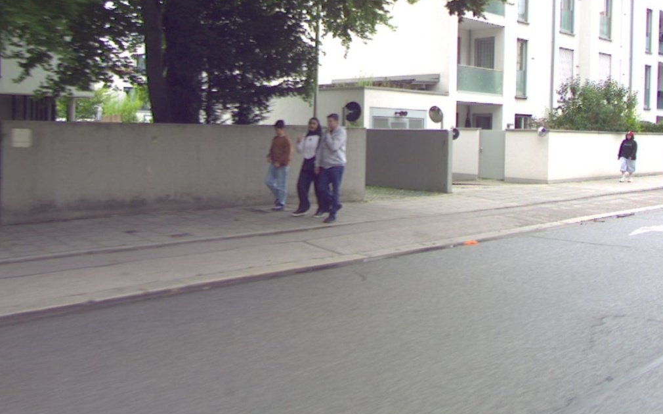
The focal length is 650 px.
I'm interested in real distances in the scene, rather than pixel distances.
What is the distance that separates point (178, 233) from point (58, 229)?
168 cm

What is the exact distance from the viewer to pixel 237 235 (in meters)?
9.39

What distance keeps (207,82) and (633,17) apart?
28133 millimetres

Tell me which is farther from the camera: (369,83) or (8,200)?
(369,83)

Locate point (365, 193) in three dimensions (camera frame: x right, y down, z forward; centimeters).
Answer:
(74, -30, 1464)

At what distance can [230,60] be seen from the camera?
11.2m

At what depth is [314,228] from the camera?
10.2 meters

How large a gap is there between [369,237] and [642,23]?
98.4 ft

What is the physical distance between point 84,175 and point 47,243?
7.53 feet

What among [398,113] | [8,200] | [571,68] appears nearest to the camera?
[8,200]

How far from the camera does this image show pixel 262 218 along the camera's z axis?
35.2ft

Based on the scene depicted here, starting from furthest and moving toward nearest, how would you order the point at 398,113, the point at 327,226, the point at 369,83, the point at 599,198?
the point at 369,83
the point at 398,113
the point at 599,198
the point at 327,226

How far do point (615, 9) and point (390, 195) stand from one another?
20.7 meters

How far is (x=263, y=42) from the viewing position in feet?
37.7

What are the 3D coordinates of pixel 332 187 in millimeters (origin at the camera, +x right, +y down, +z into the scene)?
(2, -314, 11192)

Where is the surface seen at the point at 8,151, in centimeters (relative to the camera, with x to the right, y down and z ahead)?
(-463, -75, 897)

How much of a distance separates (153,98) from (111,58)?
5.02 feet

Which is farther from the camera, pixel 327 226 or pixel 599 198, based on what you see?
pixel 599 198

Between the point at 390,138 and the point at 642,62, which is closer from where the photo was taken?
the point at 390,138

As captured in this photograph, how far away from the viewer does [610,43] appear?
99.2 ft

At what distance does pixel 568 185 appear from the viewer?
63.4 ft

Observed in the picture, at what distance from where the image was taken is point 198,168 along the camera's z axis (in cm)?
1132

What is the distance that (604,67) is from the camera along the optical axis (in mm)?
30071
